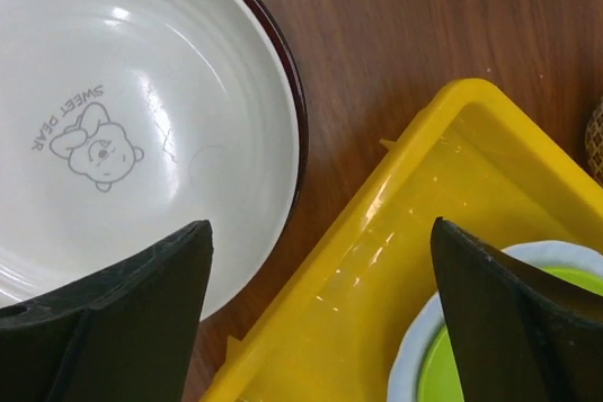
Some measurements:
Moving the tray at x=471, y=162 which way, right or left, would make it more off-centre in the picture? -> right
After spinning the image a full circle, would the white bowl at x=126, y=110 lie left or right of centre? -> left
